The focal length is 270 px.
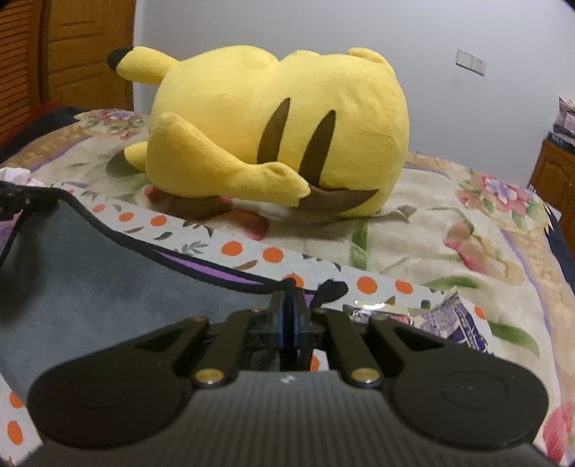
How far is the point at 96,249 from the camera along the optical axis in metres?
0.221

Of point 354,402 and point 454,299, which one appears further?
point 454,299

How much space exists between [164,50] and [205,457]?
1863 millimetres

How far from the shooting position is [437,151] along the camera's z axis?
3.985 ft

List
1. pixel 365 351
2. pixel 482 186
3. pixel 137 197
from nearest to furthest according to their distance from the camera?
1. pixel 365 351
2. pixel 137 197
3. pixel 482 186

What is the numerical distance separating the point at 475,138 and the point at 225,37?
1463 millimetres

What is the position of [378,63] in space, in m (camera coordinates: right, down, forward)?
(0.129, -0.248, 0.308)

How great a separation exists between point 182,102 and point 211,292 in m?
0.246

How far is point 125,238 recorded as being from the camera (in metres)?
0.246

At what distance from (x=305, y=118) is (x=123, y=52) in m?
0.357

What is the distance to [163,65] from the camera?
1.052 ft

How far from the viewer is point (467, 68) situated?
90.6 centimetres

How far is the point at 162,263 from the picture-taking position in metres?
0.225

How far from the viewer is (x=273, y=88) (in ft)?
0.984

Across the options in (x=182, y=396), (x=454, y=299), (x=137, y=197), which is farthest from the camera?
(x=137, y=197)

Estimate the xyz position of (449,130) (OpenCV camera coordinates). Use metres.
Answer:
(0.835, -0.554, 1.127)

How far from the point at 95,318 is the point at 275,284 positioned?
0.155 m

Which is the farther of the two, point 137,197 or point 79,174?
point 79,174

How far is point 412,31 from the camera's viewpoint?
896mm

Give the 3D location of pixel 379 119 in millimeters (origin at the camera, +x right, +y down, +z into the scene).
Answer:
(101, -130, 264)

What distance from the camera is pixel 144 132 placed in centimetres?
59.4

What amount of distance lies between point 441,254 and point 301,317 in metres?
0.309

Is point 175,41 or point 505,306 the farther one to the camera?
point 175,41
